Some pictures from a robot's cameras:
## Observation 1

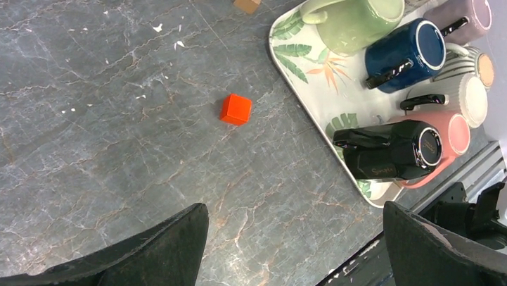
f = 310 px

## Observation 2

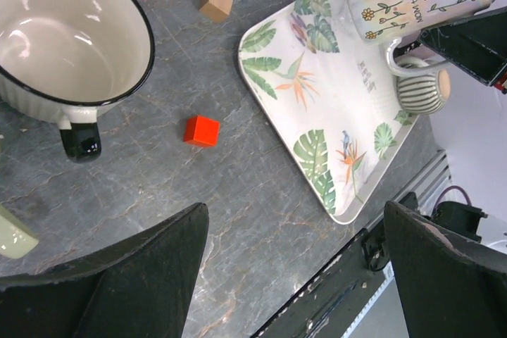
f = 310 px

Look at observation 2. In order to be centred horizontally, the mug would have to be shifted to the right.
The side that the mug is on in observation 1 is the right.
